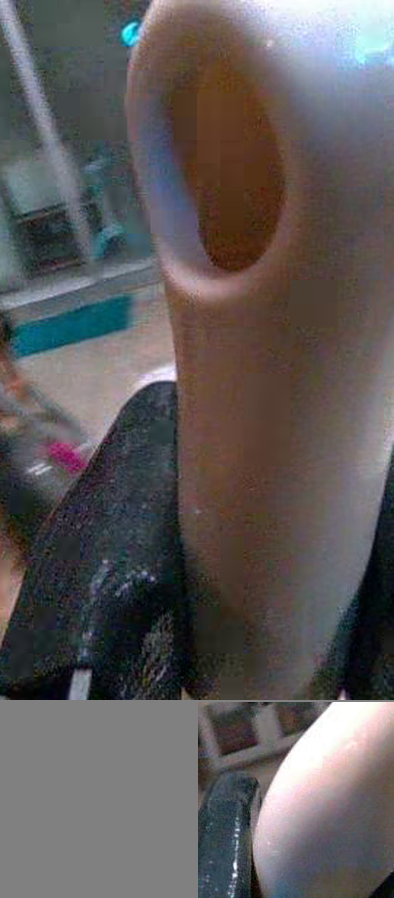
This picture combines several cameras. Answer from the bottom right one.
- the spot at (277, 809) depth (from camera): 62 millimetres
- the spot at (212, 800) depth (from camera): 69 millimetres
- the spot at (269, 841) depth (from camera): 63 millimetres
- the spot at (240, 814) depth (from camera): 66 millimetres
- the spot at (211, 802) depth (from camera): 69 millimetres
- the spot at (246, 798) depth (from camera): 70 millimetres
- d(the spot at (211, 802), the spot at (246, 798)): 6 millimetres
